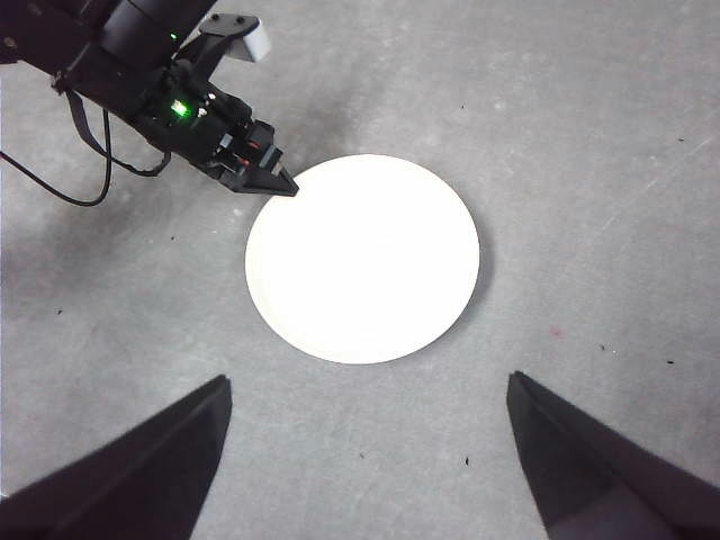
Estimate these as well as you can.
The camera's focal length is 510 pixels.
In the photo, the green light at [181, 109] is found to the left of the gripper.
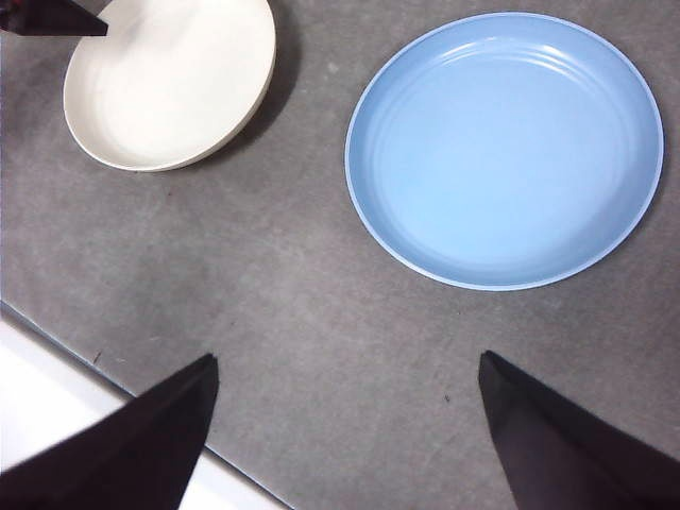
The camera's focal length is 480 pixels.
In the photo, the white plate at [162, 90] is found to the left of the gripper.
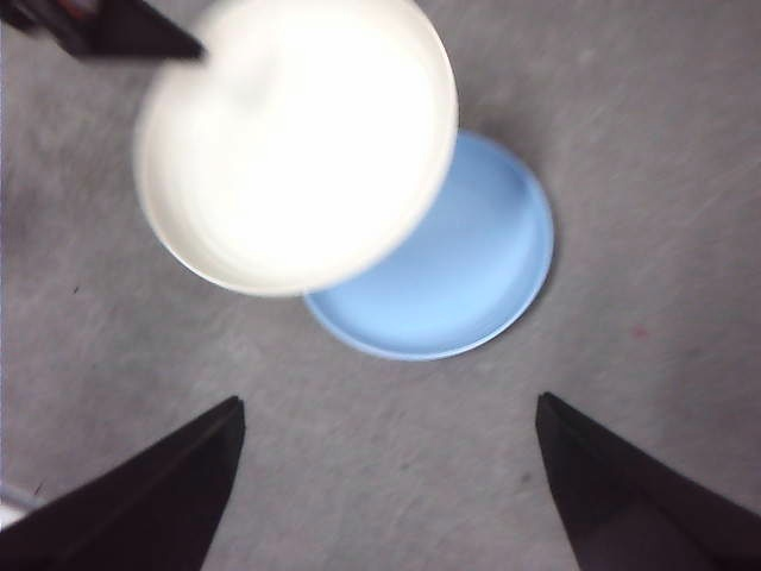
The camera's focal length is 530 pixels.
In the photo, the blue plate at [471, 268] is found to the right of the gripper.
